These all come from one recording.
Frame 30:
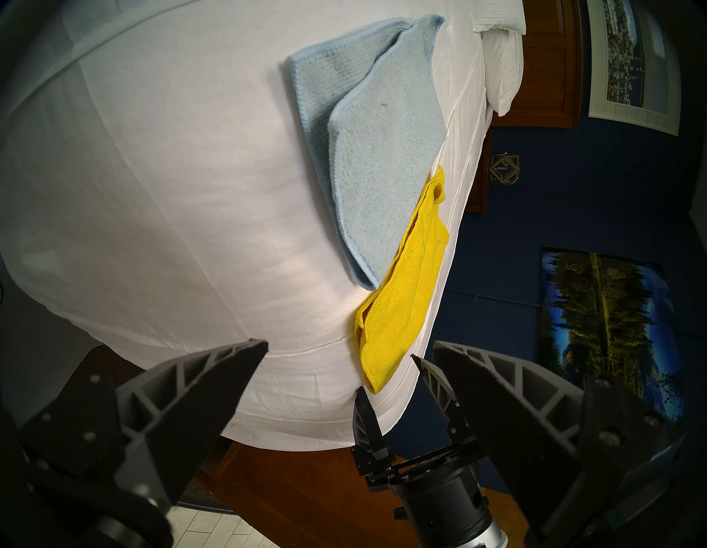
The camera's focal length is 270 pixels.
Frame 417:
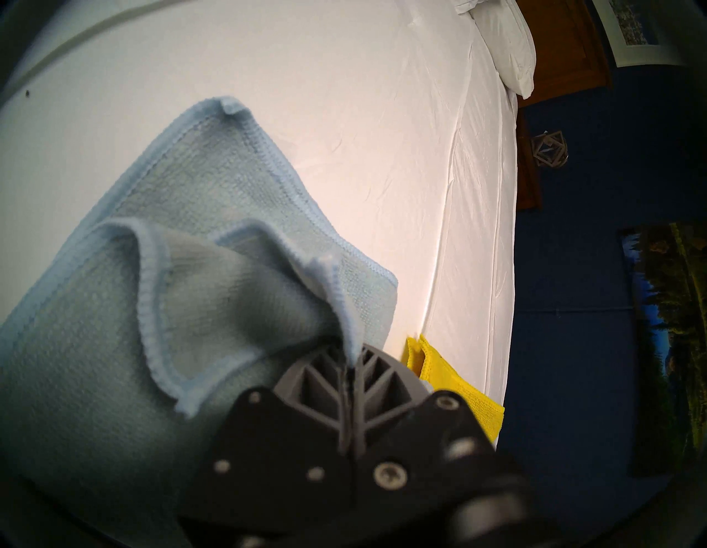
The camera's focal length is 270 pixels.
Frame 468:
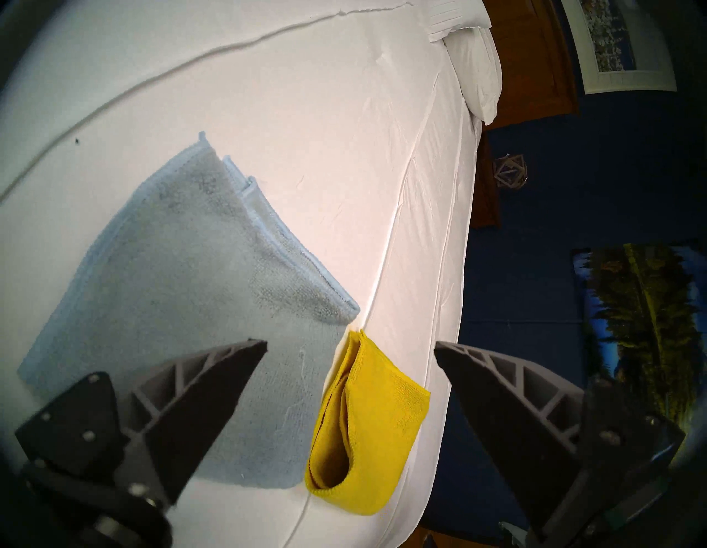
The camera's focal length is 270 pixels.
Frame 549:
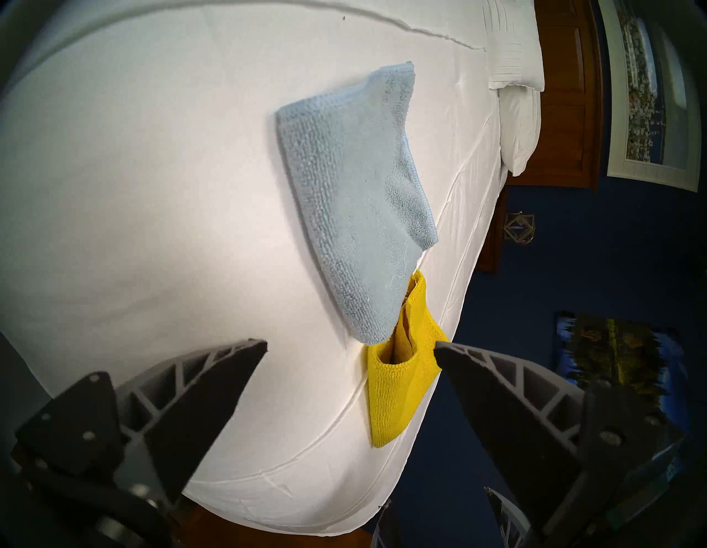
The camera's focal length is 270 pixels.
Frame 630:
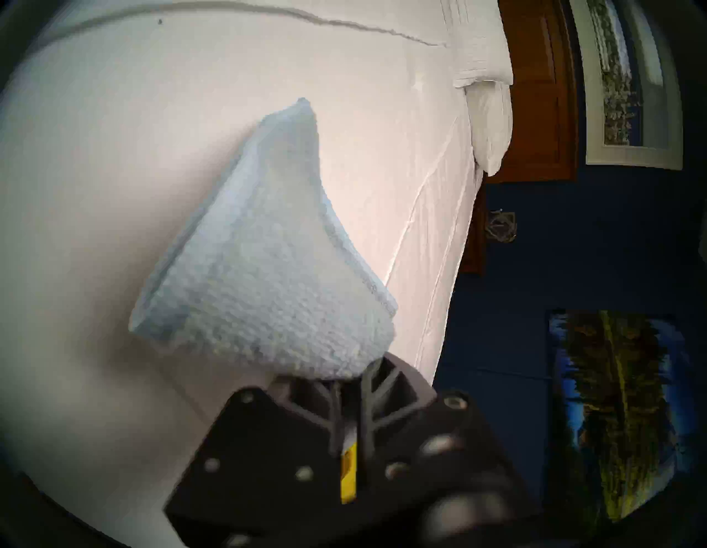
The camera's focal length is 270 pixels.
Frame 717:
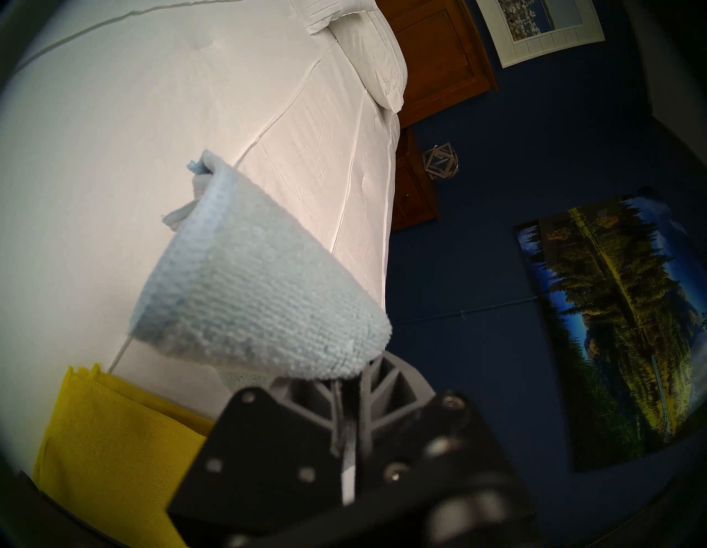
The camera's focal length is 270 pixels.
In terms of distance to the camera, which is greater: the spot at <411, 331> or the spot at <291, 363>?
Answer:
The spot at <411, 331> sits farther back.
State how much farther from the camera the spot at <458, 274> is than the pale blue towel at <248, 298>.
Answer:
Approximately 137.2 centimeters.
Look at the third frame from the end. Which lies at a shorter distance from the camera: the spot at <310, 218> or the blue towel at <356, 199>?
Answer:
That's the spot at <310, 218>.
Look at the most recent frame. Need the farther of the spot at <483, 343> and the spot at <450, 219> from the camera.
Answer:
The spot at <450, 219> is the more distant one.
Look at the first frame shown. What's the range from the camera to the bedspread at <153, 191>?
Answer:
Somewhere near 10.6 centimeters.
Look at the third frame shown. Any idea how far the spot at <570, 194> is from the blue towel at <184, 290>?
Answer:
216.2 centimeters
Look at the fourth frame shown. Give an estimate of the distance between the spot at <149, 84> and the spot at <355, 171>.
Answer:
My estimate is 10.3 centimeters.
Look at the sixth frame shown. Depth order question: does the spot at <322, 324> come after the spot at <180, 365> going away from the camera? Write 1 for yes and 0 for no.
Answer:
0
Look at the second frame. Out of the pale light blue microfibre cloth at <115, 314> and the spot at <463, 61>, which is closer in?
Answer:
I'd say the pale light blue microfibre cloth at <115, 314>.
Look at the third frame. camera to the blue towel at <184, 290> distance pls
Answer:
It's about 11.3 centimeters away.
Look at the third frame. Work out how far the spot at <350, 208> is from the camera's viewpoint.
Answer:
27.4 centimeters.
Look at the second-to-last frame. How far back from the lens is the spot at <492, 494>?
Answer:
The spot at <492, 494> sits about 4.4 centimeters away.
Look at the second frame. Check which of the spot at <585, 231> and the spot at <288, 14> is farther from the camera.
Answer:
My answer is the spot at <585, 231>.
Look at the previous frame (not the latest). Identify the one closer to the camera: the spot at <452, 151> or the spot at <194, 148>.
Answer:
the spot at <194, 148>
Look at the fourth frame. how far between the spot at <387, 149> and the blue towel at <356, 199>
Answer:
About 4.8 centimeters.
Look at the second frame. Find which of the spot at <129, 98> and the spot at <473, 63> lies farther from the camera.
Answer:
The spot at <473, 63> is the more distant one.
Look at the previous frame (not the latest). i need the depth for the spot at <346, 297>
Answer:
That's 10.0 centimeters.
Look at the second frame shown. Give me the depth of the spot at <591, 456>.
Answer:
73.6 centimeters or so.
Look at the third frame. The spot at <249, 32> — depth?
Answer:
Roughly 17.3 centimeters from the viewpoint.
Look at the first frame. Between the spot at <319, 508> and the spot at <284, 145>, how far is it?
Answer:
Roughly 104.4 centimeters.
